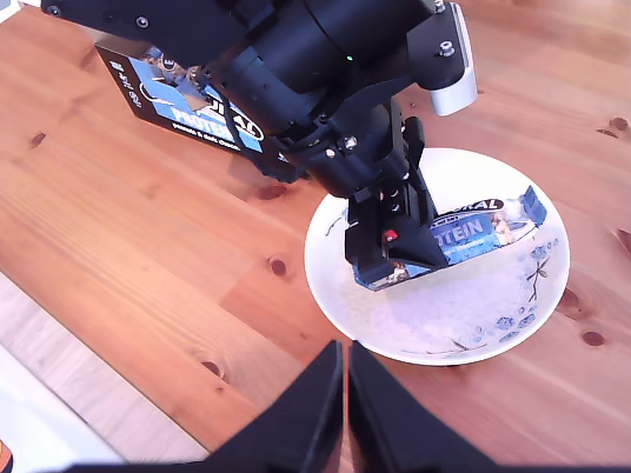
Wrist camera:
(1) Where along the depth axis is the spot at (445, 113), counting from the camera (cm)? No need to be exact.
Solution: 27
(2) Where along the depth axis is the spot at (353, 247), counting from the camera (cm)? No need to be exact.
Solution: 31
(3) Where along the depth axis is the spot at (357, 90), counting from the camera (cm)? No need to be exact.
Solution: 27
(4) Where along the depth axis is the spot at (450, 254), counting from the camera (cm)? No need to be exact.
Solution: 38
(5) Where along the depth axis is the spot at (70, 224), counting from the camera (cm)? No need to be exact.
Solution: 52
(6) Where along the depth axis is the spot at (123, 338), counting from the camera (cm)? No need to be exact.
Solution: 44
